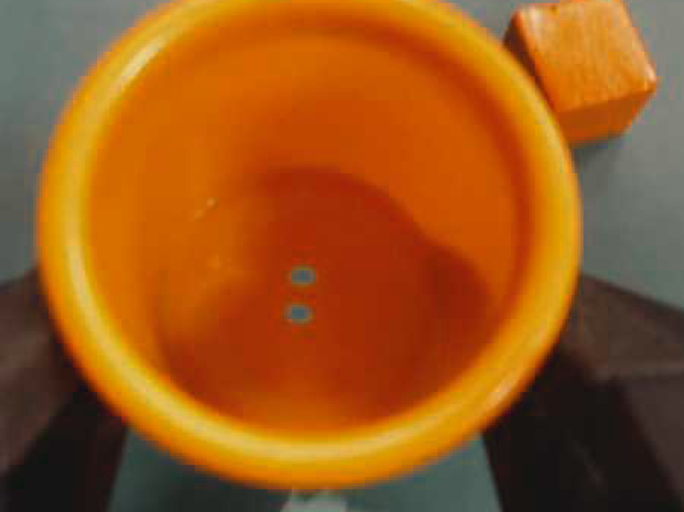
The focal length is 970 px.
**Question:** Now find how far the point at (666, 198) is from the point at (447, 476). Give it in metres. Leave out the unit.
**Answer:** 0.080

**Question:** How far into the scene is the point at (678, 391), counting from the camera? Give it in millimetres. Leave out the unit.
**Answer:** 90

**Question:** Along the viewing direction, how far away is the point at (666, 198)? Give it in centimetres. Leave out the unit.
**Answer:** 22.0

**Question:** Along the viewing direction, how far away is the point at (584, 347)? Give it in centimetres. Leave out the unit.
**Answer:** 10.0

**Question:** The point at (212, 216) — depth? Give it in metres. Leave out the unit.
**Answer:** 0.143

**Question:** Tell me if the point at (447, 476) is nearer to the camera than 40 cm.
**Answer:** Yep

